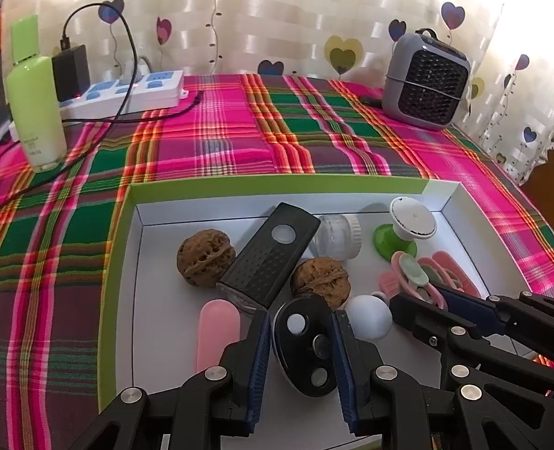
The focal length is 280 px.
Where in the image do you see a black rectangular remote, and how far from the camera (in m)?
(274, 251), 0.140 m

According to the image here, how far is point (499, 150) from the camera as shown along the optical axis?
2.156ft

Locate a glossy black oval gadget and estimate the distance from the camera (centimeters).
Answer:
[306,353], 10.8 centimeters

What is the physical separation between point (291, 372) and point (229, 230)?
0.317 ft

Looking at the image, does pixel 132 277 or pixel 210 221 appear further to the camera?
pixel 210 221

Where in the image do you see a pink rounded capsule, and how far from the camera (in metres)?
(217,329), 0.107 metres

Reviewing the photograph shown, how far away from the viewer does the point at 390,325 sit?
123 millimetres

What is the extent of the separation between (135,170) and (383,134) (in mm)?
268

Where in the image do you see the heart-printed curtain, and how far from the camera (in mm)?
[299,5], 351 mm

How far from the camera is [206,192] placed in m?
0.16

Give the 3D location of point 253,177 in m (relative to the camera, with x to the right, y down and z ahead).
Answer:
(-0.014, -0.027, 0.159)

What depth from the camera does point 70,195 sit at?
0.18 metres

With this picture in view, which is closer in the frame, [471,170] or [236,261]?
[236,261]

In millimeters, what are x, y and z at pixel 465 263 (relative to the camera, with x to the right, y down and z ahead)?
(143, 27, 179)

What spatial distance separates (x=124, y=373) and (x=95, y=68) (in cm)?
47.7

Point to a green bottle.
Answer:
(37, 115)

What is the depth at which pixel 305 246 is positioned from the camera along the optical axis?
14.6 centimetres

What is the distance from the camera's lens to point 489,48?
1.261 ft

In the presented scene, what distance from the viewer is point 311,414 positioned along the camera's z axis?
107mm

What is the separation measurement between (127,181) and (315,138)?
17.6 cm

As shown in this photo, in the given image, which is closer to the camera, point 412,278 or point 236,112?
point 412,278

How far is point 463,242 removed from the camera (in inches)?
7.48

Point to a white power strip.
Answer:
(158, 93)
